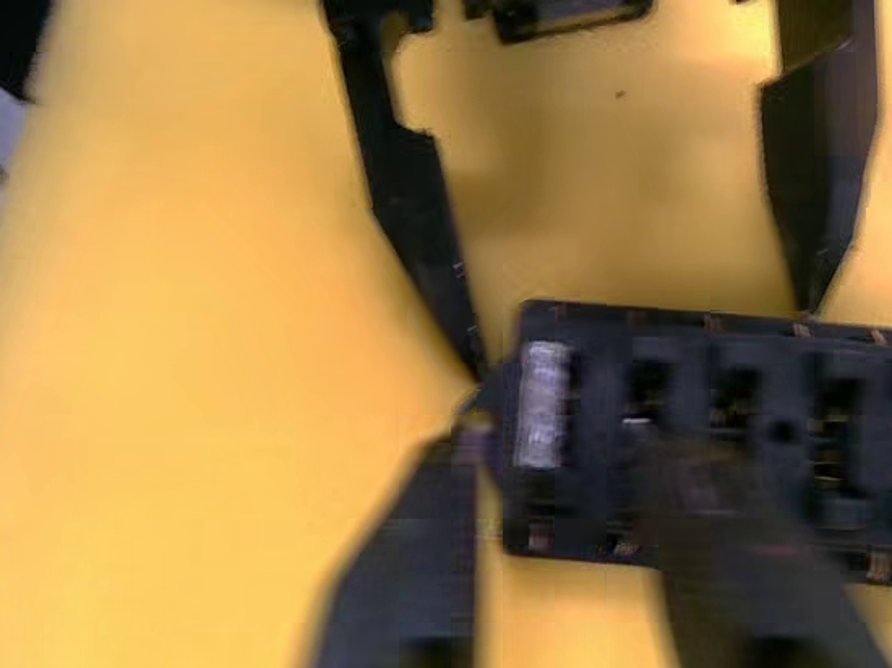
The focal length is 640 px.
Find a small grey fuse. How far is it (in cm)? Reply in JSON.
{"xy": [544, 363], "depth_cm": 12.1}
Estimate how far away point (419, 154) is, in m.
0.131
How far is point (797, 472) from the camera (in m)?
0.115
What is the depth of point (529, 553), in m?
0.118
